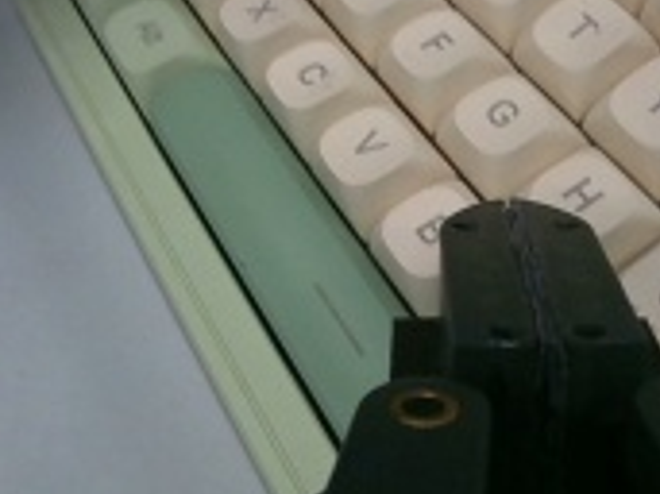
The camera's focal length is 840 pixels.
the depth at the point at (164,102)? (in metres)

0.150 metres

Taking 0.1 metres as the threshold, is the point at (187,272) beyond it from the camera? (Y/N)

Y

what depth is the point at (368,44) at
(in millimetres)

143 millimetres

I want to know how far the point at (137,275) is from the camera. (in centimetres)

16.7 centimetres

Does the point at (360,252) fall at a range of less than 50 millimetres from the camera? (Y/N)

N

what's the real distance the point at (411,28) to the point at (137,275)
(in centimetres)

7.1 centimetres

